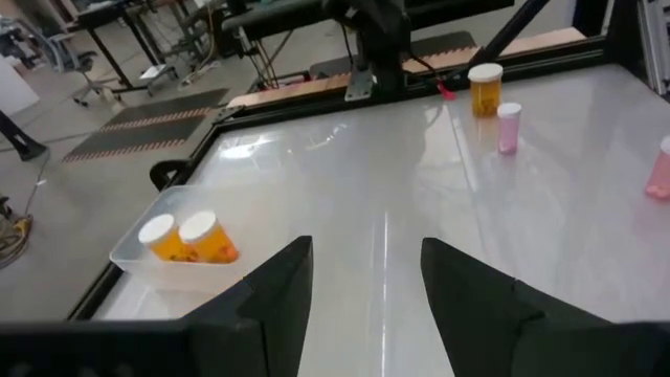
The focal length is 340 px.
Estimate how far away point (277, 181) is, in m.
0.54
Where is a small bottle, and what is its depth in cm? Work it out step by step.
Position in the image: (508, 109)
Edge pixels: (509, 103), (509, 153)
Size in pixels = 153 - 103 = 50 px
Real size ~ 6.6 cm
Depth = focal length * real size / size in pixels = 340 * 6.6 / 50 = 44.9 cm
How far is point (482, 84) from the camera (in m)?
0.49
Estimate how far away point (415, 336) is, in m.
0.31
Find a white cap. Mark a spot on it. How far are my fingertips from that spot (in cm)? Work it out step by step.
Where the fingertips would meet: at (369, 251), depth ~ 11.0 cm
White cap: at (487, 72), depth ~ 49.2 cm
Ahead = object depth - fingertip depth = 49.2 - 11.0 = 38.2 cm
Right of the fingertips ~ 20.8 cm
Down from the fingertips ~ -19.3 cm
Distance = sqrt(ahead**2 + right**2 + down**2) = sqrt(38.2**2 + 20.8**2 + (-19.3)**2) = 47.6 cm
